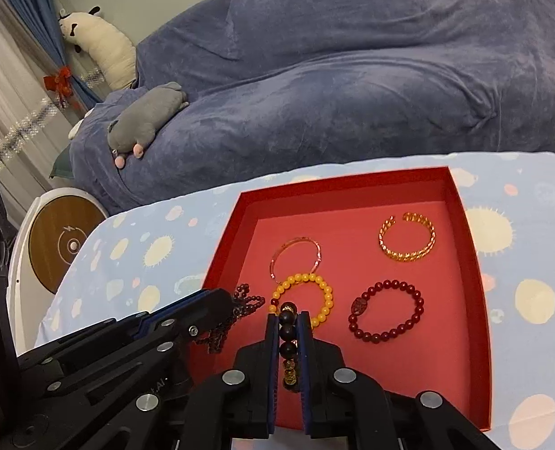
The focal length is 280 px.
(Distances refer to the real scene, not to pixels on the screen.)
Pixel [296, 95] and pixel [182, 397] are 83.5 centimeters apart.
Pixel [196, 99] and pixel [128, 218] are 93.3 centimeters apart.
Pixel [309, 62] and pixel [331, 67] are 18.2 centimeters apart.
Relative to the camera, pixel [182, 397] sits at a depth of 6.5 centimeters.
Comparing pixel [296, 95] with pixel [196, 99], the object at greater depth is pixel [196, 99].
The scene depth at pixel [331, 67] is 81.5 centimeters.
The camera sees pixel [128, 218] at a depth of 56.2 centimeters.
